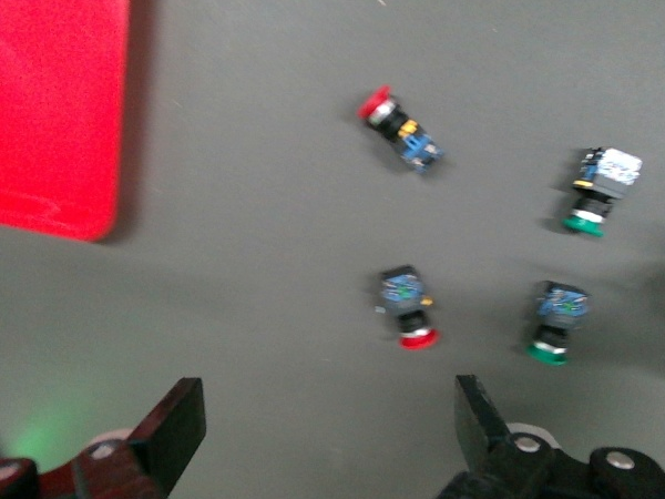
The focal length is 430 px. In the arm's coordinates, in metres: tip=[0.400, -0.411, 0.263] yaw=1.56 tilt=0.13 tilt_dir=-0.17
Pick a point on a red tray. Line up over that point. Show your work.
Red tray: at (62, 18)
Spot straight below the gripper: (353, 243)
Error right in the picture ≈ -0.257 m
Error up in the picture ≈ 0.212 m
Picture right, in the arm's axes = (cos(yaw), sin(yaw)) = (cos(1.56), sin(1.56)) = (0.011, 1.000)
Picture up, in the arm's axes = (-sin(yaw), cos(yaw)) = (-1.000, 0.011)
Move = error right × picture right + error up × picture up = -0.257 × (0.011, 1.000) + 0.212 × (-1.000, 0.011) = (-0.215, -0.255) m
Goal = tip + move = (0.400, -0.411) + (-0.215, -0.255) = (0.185, -0.666) m
Length of the move = √((-0.215)² + (-0.255)²) = 0.334 m
Lined up before moving (within 0.02 m)? 0.334 ≥ 0.02, so no
